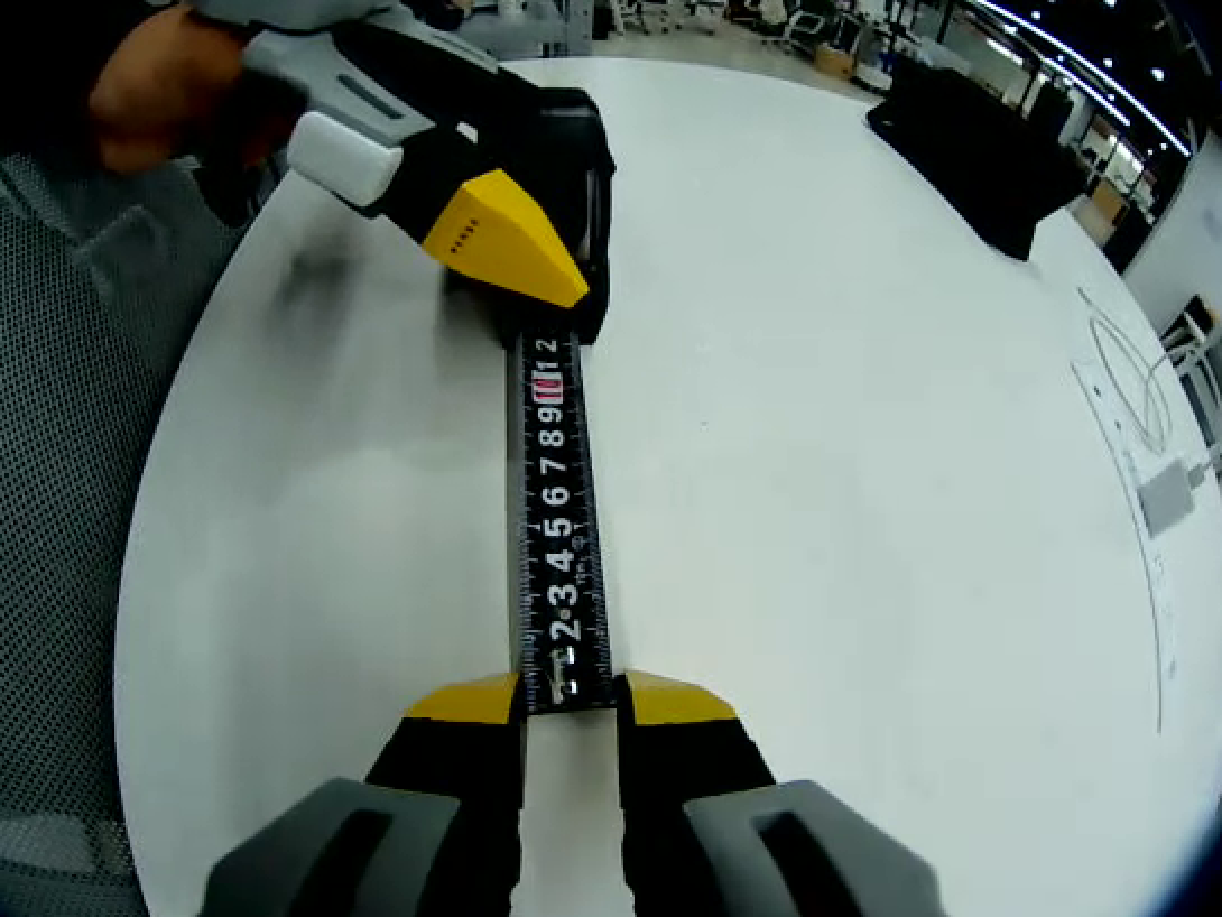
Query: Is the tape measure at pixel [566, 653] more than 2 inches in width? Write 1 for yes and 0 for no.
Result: 0
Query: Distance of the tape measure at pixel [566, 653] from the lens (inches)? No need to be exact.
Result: Roughly 5 inches.
